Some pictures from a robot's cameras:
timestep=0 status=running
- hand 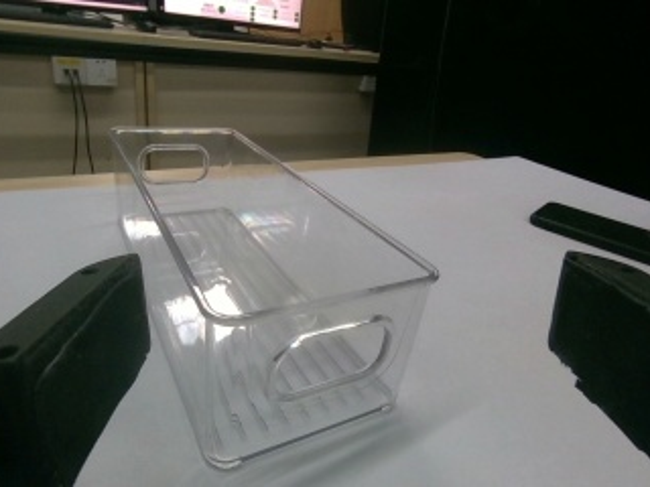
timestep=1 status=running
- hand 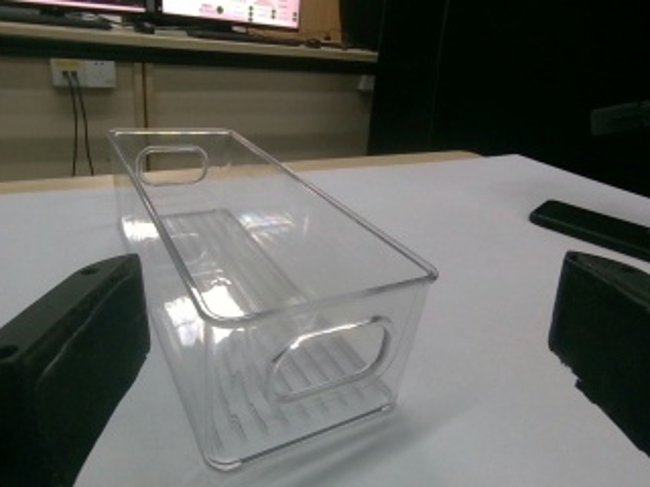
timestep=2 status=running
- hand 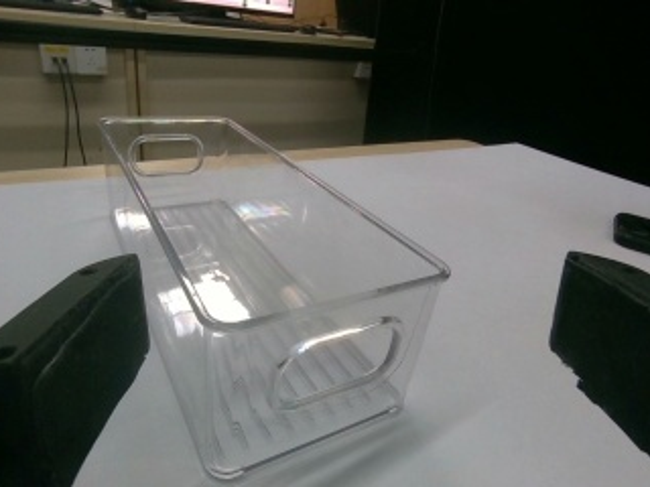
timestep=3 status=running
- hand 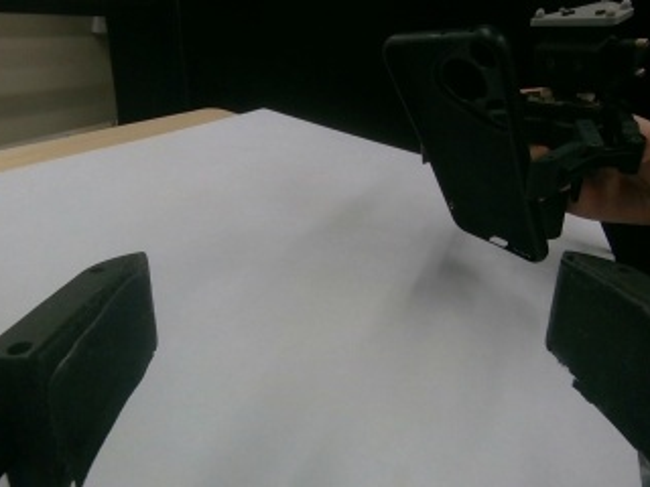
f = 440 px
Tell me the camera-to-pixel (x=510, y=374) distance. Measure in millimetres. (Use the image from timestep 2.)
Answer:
Roughly 238 millimeters.
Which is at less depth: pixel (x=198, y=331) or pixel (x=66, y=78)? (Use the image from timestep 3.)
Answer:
It looks like pixel (x=198, y=331) is nearer.
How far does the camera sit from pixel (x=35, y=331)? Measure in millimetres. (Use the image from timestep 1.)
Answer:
Pixel (x=35, y=331) sits about 60 millimeters away.
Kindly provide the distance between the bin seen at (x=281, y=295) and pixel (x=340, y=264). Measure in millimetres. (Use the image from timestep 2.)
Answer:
Looks like 56 millimeters.
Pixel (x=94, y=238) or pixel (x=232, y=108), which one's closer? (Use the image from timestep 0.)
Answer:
I'd say pixel (x=94, y=238).
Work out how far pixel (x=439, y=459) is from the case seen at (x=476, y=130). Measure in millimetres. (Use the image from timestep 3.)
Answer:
Roughly 171 millimeters.
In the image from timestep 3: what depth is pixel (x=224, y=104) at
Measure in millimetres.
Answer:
Its depth is about 1407 millimeters.
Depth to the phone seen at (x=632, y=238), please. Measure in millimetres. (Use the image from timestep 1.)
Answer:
Depth: 438 millimeters.
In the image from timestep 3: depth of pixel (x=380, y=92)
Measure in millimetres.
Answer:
About 1069 millimeters.
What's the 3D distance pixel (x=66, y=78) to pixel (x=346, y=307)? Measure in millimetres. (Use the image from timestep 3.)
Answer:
Best guess: 1732 millimeters.
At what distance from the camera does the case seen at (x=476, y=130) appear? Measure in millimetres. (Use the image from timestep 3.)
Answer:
Roughly 246 millimeters.
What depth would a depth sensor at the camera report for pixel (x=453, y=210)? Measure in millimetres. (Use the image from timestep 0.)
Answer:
482 millimeters or so.
